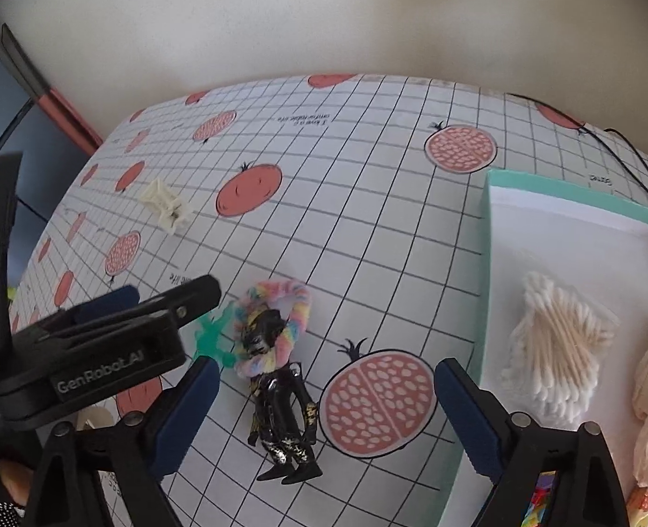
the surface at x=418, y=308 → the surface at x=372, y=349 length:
42 mm.
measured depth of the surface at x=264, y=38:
337 mm.
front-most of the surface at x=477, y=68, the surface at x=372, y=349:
The surface at x=372, y=349.
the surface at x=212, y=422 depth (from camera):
186 mm.
